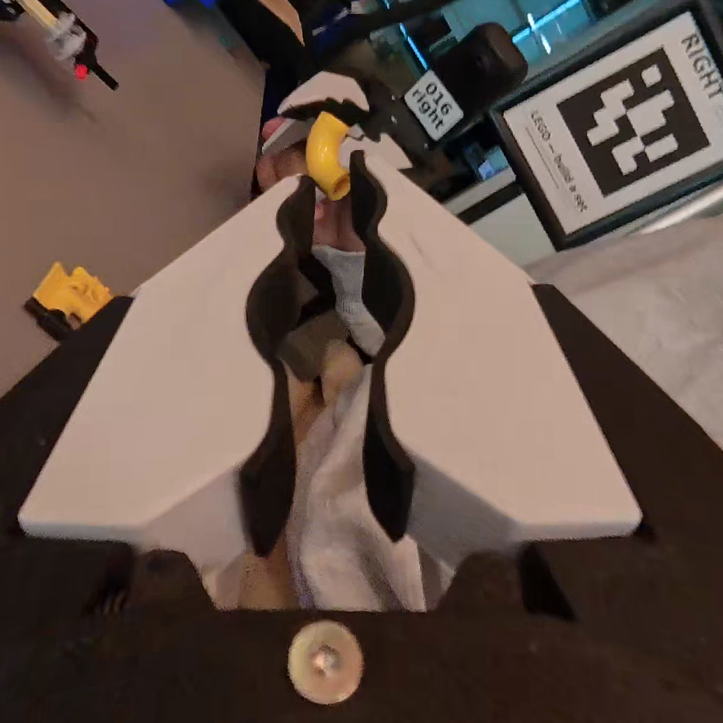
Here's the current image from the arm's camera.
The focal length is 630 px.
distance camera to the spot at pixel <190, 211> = 15 in
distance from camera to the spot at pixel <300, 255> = 5 in
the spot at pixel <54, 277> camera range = 9 in
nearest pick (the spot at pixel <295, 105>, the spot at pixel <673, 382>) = The spot at pixel <295, 105>
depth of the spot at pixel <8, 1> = 10 in
